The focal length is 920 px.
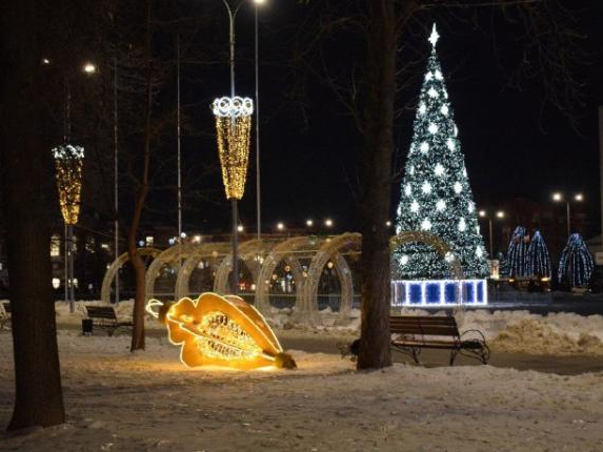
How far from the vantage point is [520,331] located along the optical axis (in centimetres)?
2265

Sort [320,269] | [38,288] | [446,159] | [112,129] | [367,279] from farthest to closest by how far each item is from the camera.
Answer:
[446,159]
[320,269]
[112,129]
[367,279]
[38,288]

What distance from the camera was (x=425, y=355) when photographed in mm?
20176

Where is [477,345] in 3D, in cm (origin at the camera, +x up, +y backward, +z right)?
(-225, -1723, 331)

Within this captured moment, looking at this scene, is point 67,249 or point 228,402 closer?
point 228,402

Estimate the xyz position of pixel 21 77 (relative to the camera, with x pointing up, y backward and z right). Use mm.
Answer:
(1545, -9657, -2901)

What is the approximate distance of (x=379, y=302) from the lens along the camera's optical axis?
15399 millimetres

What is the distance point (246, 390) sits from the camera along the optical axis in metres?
13.0

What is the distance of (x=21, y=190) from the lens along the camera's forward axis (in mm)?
9578

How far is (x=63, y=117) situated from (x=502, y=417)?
912 centimetres

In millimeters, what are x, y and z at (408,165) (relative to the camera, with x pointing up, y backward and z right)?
(3154, -47758, 5594)

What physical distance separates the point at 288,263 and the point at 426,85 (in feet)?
60.9

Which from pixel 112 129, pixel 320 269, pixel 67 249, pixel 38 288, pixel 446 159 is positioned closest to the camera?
pixel 38 288

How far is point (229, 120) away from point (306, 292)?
7225 millimetres

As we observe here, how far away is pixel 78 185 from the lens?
18907 mm

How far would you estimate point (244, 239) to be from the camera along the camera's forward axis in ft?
182

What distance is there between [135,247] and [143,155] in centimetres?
221

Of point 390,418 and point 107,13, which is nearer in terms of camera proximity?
point 390,418

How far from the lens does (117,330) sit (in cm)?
3165

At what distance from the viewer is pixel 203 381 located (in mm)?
14750

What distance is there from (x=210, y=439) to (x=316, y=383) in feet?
16.9

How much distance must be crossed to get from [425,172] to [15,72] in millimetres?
39881
